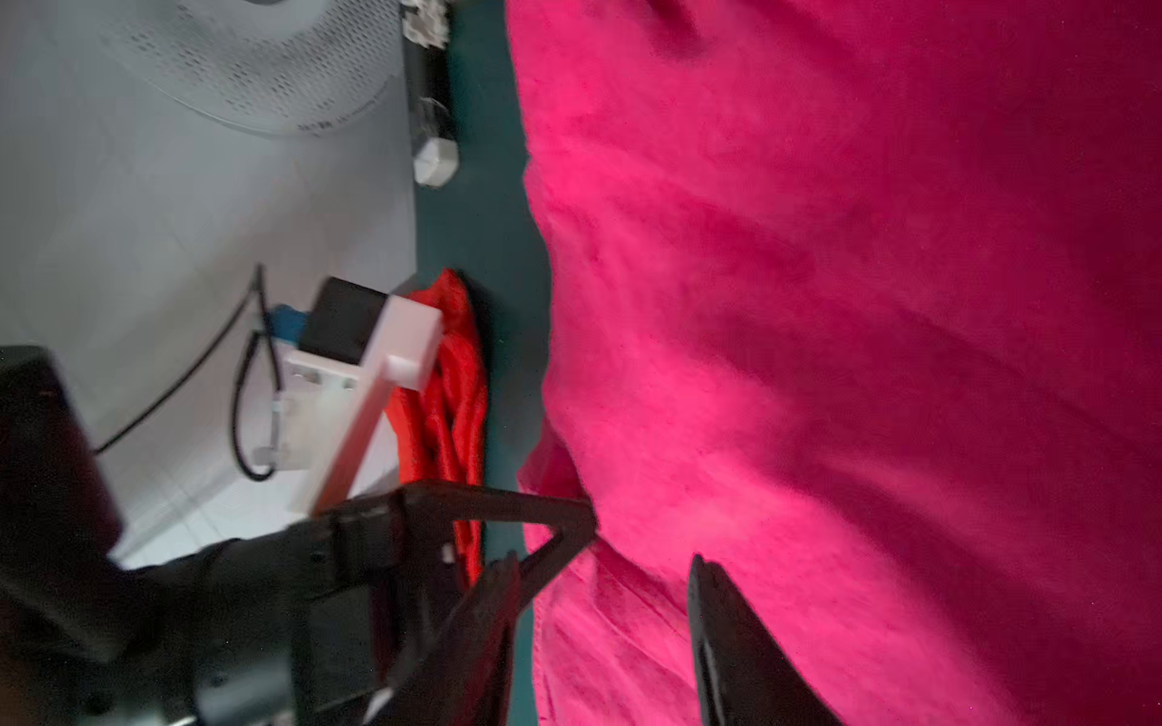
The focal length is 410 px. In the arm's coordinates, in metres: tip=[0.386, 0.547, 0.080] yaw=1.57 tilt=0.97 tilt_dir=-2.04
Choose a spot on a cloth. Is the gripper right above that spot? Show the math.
Cloth: pixel (845, 198)
Where the gripper would land: (724, 522)
Error right in the image ≈ 0.033 m
Error up in the image ≈ 0.084 m
Image right, in the arm's axes = (cos(yaw), sin(yaw)) = (cos(1.57), sin(1.57)) = (0.001, 1.000)
Image up, in the arm's axes = (-sin(yaw), cos(yaw)) = (-1.000, 0.001)
Move = error right × image right + error up × image up = 0.033 × (0.001, 1.000) + 0.084 × (-1.000, 0.001) = (-0.084, 0.033) m
New position = tip + move = (0.386, 0.547) + (-0.084, 0.033) = (0.302, 0.580) m
Length of the move = √((-0.084)² + 0.033²) = 0.090 m
Lined up (within 0.02 m)? 0.090 ≥ 0.02, so no
